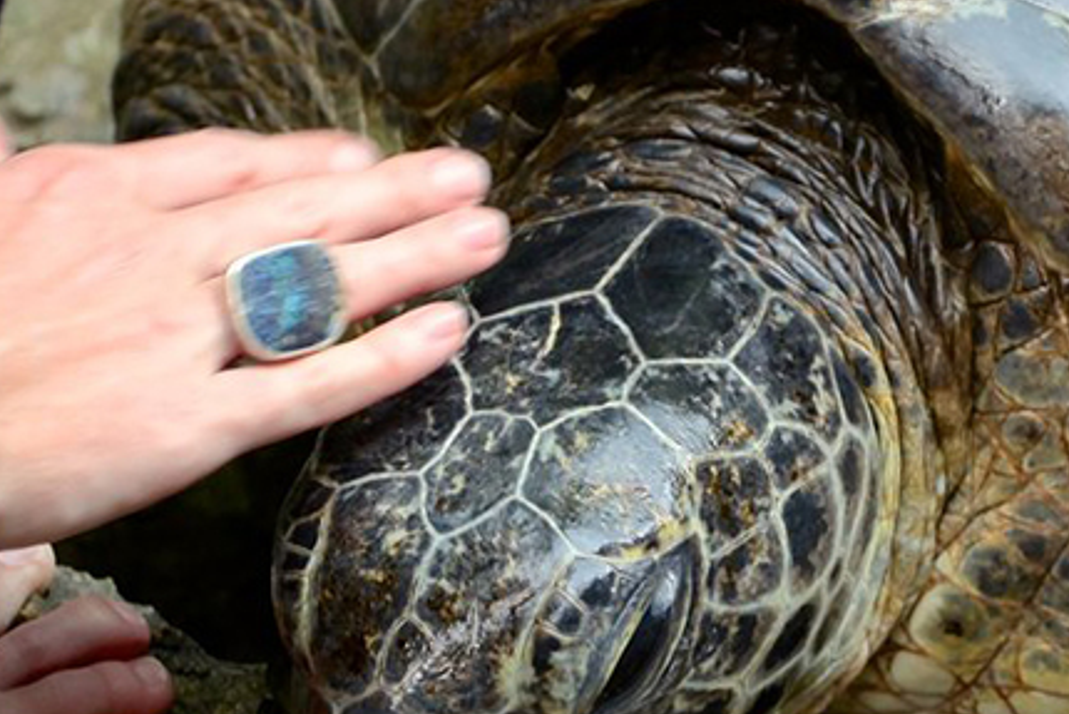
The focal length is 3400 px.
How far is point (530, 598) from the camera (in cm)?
66.9
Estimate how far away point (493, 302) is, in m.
0.729
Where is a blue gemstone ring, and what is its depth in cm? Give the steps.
Location: (284, 302)
Endpoints: (244, 352), (326, 247)
Apparent span = sqrt((326 - 244)^2 + (352 - 247)^2) = 133 px
Actual span: about 2.6 cm
Distance = focal length * actual span / apparent span = 3400 * 2.6 / 133 = 66.5 cm
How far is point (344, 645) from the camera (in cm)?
67.4
